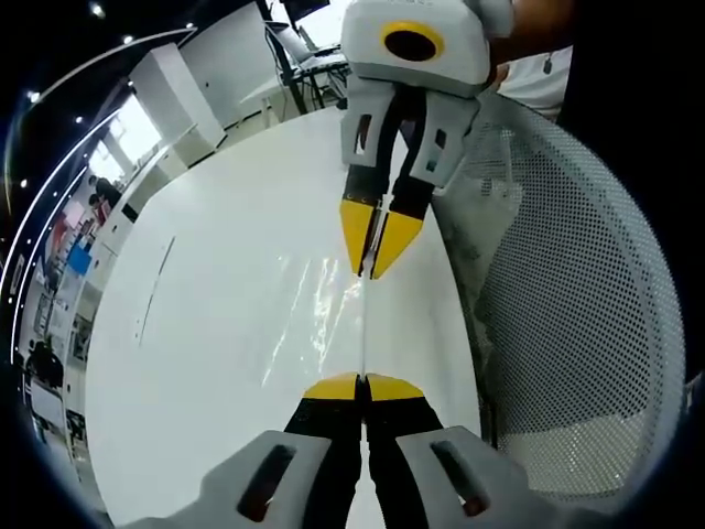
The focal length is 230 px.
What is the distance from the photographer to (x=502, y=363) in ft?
0.59

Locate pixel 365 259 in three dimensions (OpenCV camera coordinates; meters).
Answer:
(0.005, -0.005, 0.170)

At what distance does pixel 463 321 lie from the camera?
215 mm

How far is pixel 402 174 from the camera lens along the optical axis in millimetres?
143

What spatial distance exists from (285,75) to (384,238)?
2.841 ft

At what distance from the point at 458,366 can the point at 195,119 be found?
14.888ft

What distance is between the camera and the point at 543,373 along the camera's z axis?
0.13 meters

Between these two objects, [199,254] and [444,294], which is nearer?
[444,294]

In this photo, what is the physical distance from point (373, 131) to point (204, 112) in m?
4.64

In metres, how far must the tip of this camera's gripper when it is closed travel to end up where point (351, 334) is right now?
0.12

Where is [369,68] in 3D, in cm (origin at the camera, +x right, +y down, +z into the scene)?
(0.6, -11.1, 9.6)

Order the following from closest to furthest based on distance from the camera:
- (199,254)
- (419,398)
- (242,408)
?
1. (419,398)
2. (242,408)
3. (199,254)

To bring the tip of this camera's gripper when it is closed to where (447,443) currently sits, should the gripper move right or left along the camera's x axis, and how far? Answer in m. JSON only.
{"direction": "right", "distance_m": 0.030}

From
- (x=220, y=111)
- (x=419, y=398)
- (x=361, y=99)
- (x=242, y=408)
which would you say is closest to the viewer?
(x=419, y=398)

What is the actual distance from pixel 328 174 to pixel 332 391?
0.39 meters

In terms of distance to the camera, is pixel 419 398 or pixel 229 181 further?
pixel 229 181

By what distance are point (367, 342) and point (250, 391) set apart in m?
0.15

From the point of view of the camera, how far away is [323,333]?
0.808 ft

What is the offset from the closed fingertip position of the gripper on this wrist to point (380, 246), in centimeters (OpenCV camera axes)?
(1.8, -6.4, 3.4)

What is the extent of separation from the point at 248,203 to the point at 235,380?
339 mm

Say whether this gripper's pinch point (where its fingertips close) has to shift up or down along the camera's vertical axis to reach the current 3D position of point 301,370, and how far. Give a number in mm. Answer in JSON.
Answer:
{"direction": "down", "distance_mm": 62}

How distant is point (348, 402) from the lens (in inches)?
3.19

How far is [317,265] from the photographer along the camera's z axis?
0.30 meters

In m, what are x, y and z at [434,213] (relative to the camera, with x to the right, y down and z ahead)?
(0.105, -0.073, 0.303)

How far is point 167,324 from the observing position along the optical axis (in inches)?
12.43

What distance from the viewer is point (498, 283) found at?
206mm

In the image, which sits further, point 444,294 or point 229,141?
point 229,141
